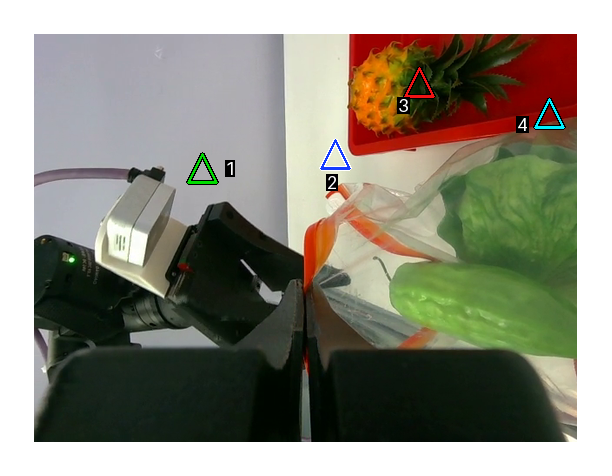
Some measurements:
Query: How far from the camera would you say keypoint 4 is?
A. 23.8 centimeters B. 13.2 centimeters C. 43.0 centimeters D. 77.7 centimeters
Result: A. 23.8 centimeters
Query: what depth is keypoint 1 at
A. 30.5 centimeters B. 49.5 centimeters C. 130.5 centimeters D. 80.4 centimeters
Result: D. 80.4 centimeters
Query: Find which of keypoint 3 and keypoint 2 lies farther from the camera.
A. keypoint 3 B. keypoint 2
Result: B. keypoint 2
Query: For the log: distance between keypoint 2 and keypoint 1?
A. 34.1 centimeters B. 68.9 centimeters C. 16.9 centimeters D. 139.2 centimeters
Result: A. 34.1 centimeters
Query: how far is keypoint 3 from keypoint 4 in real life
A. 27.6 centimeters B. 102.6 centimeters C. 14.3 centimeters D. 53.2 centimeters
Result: C. 14.3 centimeters
